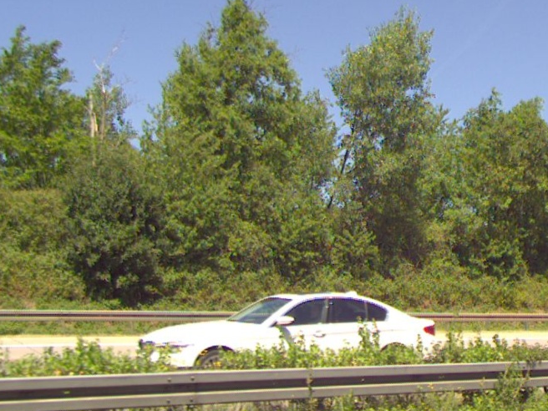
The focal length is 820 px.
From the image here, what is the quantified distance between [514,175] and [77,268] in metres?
20.2

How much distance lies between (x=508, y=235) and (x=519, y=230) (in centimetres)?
76

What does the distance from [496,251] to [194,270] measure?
15.6 m

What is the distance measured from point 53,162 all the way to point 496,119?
20489 millimetres

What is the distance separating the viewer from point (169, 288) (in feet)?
102

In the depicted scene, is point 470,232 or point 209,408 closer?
point 209,408

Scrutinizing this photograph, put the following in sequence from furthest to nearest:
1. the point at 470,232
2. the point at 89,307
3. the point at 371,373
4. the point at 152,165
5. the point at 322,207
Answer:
the point at 470,232, the point at 322,207, the point at 152,165, the point at 89,307, the point at 371,373

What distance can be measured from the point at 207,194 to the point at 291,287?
492cm

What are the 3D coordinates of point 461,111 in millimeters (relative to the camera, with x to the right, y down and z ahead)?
(10635, -5081, 46087)

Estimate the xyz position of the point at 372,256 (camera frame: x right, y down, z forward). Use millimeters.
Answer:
(4378, 2128, 36124)

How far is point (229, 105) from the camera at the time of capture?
3431 centimetres

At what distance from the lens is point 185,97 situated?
114 ft

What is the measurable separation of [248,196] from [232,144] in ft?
7.04

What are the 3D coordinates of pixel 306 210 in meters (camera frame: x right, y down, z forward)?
(1.35, 0.17, 33.30)

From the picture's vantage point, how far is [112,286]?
3014 centimetres

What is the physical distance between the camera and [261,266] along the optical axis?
33.1m

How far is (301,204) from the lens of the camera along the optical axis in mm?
33946

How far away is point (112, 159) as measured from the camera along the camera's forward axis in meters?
31.7

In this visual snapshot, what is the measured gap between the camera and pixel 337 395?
7715 millimetres

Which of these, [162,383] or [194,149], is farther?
[194,149]

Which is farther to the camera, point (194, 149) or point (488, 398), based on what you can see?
point (194, 149)

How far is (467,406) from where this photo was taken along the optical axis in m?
8.26

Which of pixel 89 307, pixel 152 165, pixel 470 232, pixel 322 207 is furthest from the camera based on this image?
pixel 470 232
